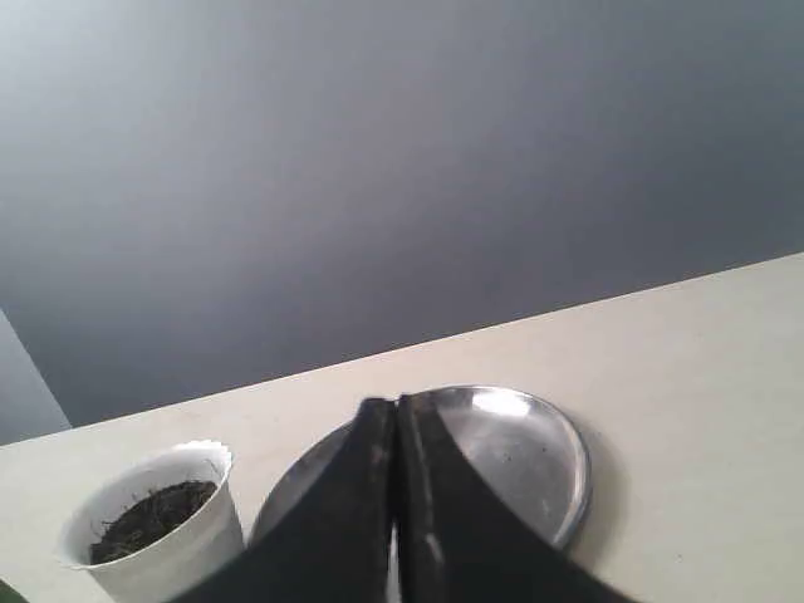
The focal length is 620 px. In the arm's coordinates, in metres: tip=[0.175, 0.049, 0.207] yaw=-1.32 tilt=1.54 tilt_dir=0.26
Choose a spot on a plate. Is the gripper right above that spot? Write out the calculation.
Plate: pixel (528, 451)
Going straight down, the gripper lands: below the picture
Offset right in the picture ~ 0.022 m
Offset up in the picture ~ 0.287 m
Picture right, in the arm's axes = (cos(yaw), sin(yaw)) = (cos(-1.32), sin(-1.32)) = (0.248, -0.969)
Picture up, in the arm's axes = (-sin(yaw), cos(yaw)) = (0.969, 0.248)
Move = offset right * picture right + offset up * picture up = 0.022 * (0.248, -0.969) + 0.287 * (0.969, 0.248) = (0.284, 0.050) m
Target = tip + move = (0.175, 0.049) + (0.284, 0.050) = (0.459, 0.099) m
Length of the move = sqrt(0.284**2 + 0.050**2) = 0.288 m
Lined up (within 0.02 m)? 0.288 >= 0.02, so no
